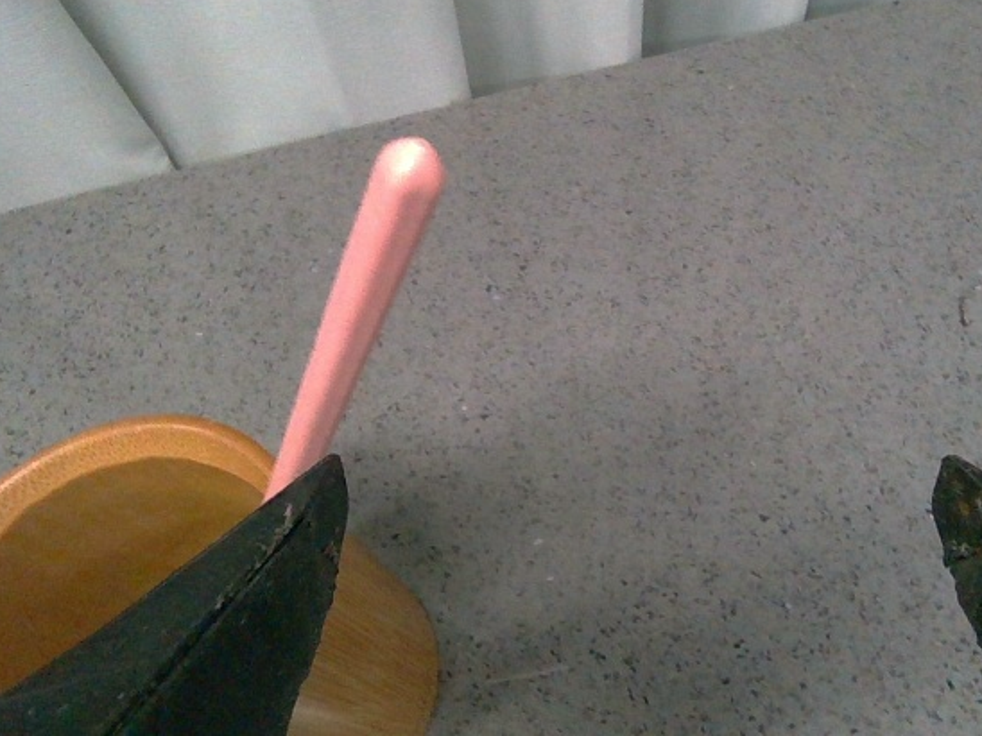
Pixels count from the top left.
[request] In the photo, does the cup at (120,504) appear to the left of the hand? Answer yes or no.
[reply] yes
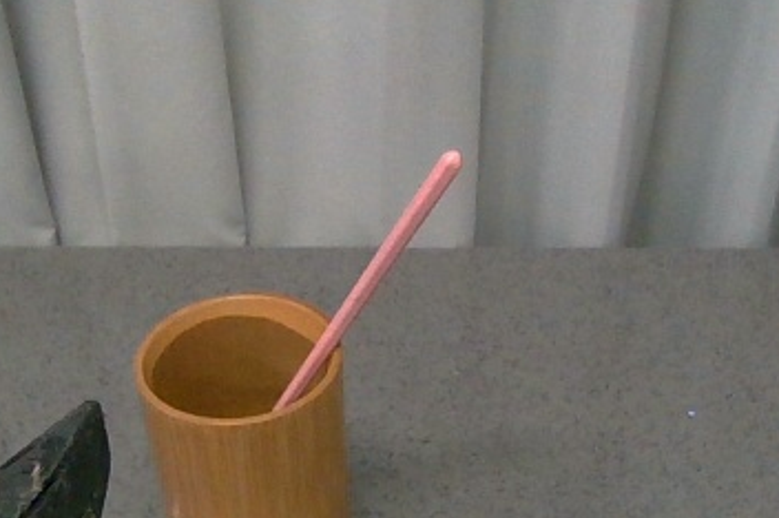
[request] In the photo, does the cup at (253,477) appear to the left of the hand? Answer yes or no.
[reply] yes
